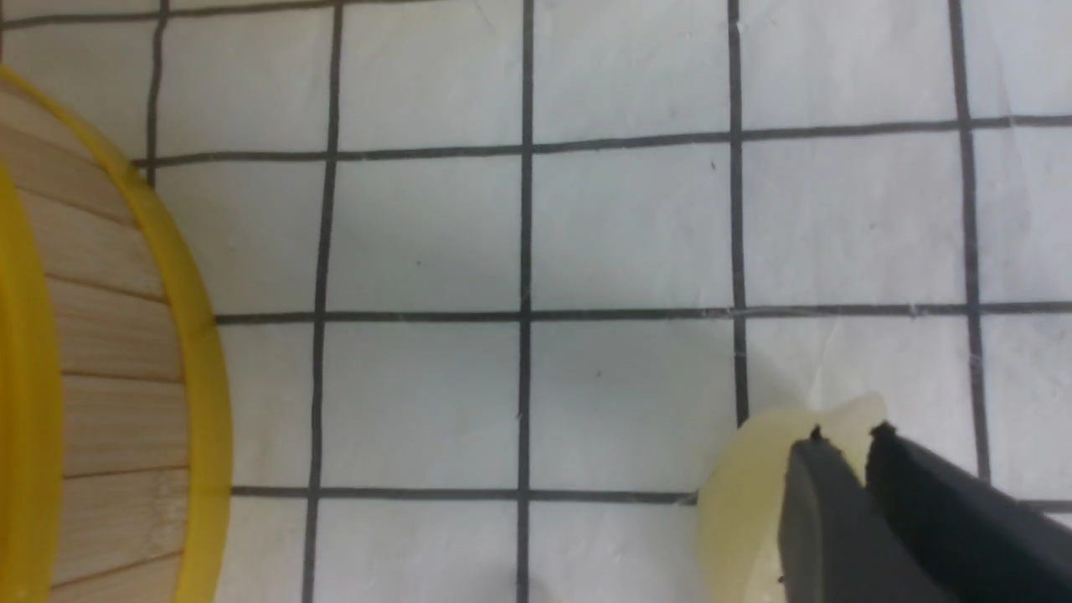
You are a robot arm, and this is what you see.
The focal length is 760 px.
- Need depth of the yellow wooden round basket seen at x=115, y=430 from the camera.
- 14.8 centimetres
